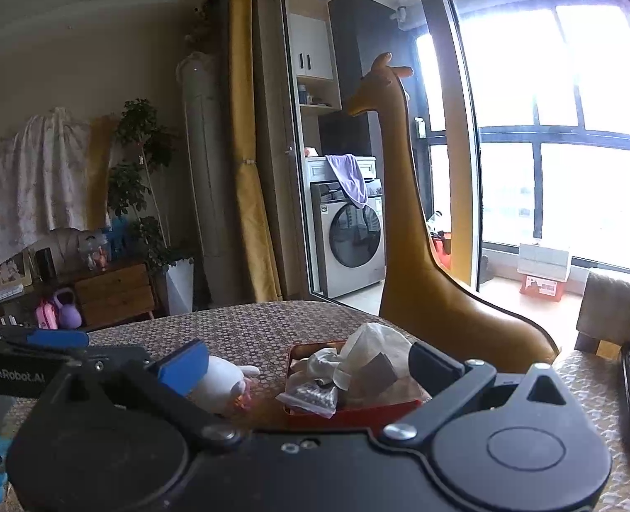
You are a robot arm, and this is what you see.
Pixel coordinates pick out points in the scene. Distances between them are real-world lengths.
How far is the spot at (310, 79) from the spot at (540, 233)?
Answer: 211 centimeters
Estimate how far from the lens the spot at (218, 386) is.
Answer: 38 centimeters
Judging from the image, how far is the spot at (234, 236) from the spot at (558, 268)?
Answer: 213 centimeters
